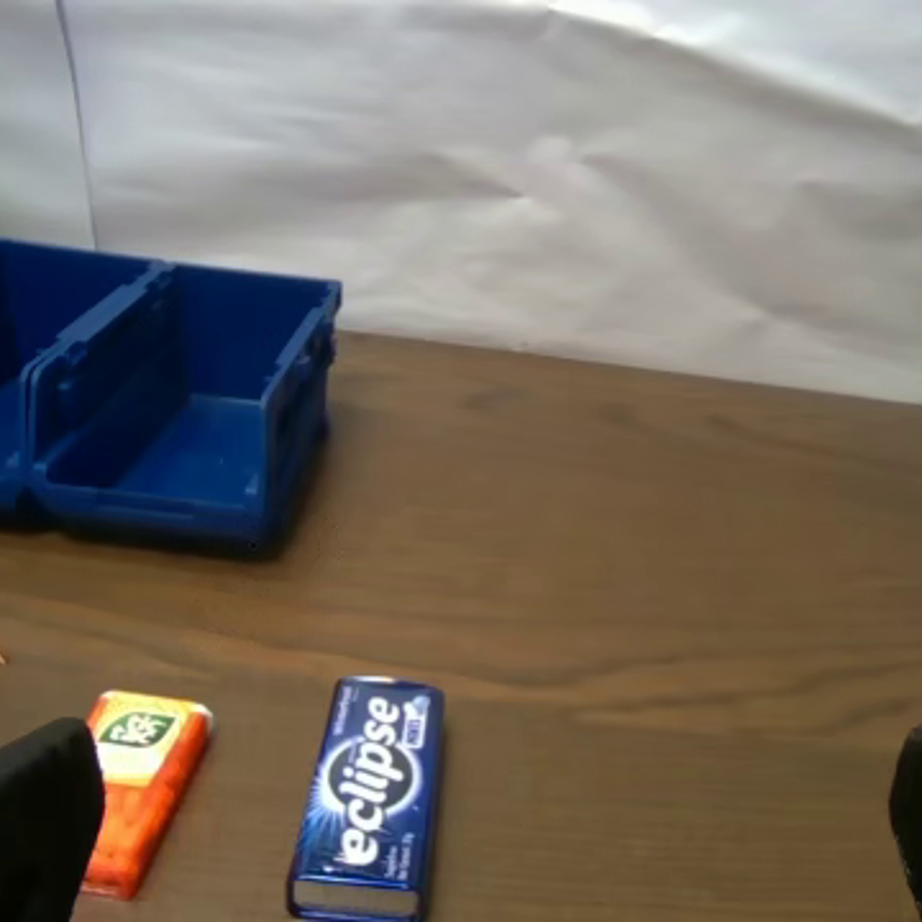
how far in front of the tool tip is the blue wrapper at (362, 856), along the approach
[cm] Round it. 8 cm
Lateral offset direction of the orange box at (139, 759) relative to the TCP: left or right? left
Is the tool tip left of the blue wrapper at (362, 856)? no
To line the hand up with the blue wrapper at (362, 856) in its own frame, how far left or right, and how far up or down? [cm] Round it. left by 4 cm / down by 13 cm
